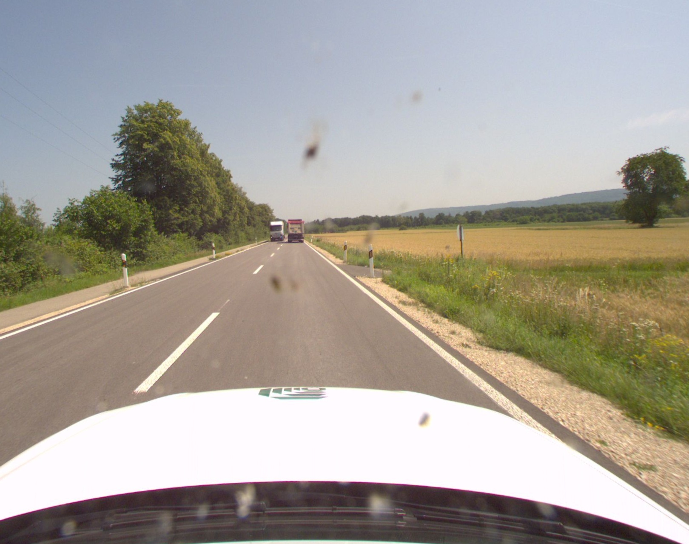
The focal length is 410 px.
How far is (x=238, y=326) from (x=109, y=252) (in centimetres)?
1925

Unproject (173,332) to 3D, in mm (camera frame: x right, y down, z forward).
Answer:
(-2728, 948, 6291)

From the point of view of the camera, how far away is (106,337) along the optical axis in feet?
20.1

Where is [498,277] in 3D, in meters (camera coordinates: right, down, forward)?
(3.87, 0.08, 11.48)

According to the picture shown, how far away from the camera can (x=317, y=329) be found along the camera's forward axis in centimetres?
666

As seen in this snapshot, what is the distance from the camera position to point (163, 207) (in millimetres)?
38924

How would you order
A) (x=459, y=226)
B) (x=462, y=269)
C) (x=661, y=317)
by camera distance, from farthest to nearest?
(x=459, y=226)
(x=462, y=269)
(x=661, y=317)

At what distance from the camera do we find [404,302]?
9396 mm

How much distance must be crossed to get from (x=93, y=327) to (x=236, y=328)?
2703 millimetres

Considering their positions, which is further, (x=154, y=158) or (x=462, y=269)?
(x=154, y=158)

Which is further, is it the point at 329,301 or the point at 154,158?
the point at 154,158

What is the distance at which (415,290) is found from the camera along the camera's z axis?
10894 mm

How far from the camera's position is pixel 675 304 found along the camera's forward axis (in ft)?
32.0

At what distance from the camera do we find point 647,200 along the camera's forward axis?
83.5 metres

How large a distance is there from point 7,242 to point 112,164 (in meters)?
28.3

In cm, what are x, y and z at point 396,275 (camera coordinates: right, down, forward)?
(153, 6, 1369)

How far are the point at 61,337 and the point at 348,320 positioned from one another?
15.6 ft

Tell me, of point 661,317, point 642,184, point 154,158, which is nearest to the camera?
point 661,317

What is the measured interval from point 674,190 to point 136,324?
97.1 metres

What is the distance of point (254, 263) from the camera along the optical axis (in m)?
21.3

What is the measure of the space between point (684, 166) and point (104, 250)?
98.0m

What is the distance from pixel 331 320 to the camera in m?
7.35

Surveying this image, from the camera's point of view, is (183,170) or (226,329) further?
(183,170)
